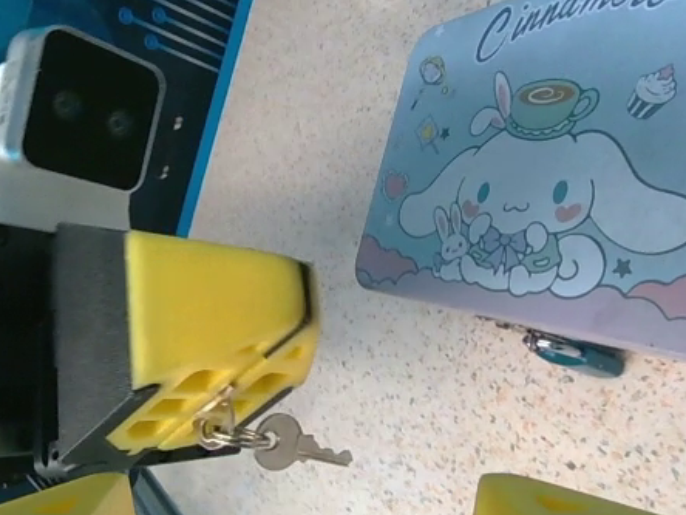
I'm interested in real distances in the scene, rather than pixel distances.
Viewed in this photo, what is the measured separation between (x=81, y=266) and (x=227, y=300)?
0.136 ft

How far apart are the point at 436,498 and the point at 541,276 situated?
0.529 feet

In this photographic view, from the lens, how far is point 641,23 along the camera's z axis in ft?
0.661

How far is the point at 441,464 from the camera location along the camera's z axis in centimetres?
31.8

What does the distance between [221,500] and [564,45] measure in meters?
0.432

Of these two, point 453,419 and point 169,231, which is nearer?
point 453,419

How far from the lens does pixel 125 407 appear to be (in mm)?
122

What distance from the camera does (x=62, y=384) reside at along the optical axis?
0.456ft

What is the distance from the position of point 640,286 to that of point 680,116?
51 millimetres

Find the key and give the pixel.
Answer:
[300,446]

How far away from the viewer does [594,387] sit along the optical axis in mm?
263

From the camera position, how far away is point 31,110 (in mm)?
165

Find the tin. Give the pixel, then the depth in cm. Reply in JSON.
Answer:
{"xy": [586, 164], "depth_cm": 20.5}

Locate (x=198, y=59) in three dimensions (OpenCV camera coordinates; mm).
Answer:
(-195, -266, 809)

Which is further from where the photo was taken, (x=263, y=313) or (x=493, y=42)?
(x=493, y=42)

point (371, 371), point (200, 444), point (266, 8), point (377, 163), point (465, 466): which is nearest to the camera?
point (200, 444)

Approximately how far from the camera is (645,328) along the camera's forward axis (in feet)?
0.574

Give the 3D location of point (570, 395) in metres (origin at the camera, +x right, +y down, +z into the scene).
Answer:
(0.099, 0.060, 0.271)

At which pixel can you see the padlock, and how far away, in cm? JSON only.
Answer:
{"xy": [566, 350], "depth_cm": 23.9}

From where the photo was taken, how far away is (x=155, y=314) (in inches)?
4.79
